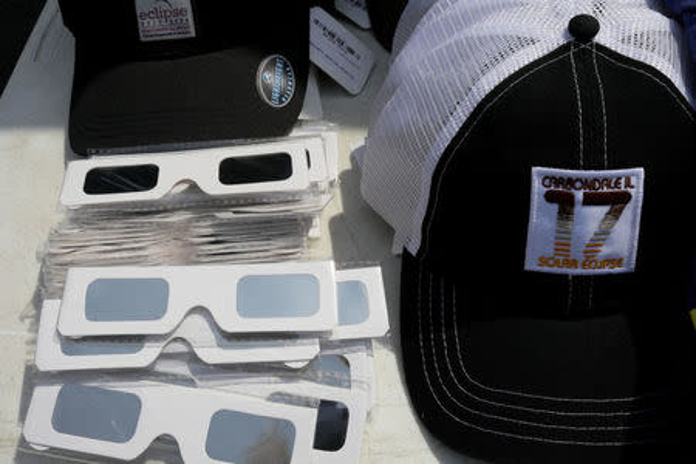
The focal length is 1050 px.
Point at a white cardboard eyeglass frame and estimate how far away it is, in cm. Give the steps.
Position in the image: (195, 296)
Opposite edges: (62, 302), (334, 293)
Apparent size = √((334 - 62)² + (302 - 293)²) = 272 px
Real size ≈ 14.8 cm
Depth = focal length × real size / apparent size = 1050 × 14.8 / 272 = 57.1 cm
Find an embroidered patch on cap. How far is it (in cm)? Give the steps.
Position in the image: (583, 220)
Opposite edges: (528, 246), (642, 195)
Apparent size = √((642 - 528)² + (246 - 195)²) = 125 px
Real size ≈ 6.2 cm
Depth = focal length × real size / apparent size = 1050 × 6.2 / 125 = 52.1 cm
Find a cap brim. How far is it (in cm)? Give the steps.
Position in the image: (175, 101)
Opposite edges: (73, 104), (302, 95)
Apparent size = √((302 - 73)² + (104 - 95)²) = 229 px
Real size ≈ 13.9 cm
Depth = focal length × real size / apparent size = 1050 × 13.9 / 229 = 63.7 cm
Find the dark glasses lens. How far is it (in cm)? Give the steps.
Position in the image: (96, 413)
Opposite edges: (54, 409), (139, 416)
Apparent size = √((139 - 54)² + (416 - 409)²) = 85 px
Real size ≈ 4.5 cm
Depth = focal length × real size / apparent size = 1050 × 4.5 / 85 = 55.6 cm
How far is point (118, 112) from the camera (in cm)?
64.0
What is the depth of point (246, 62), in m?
0.642
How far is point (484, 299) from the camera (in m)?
0.557
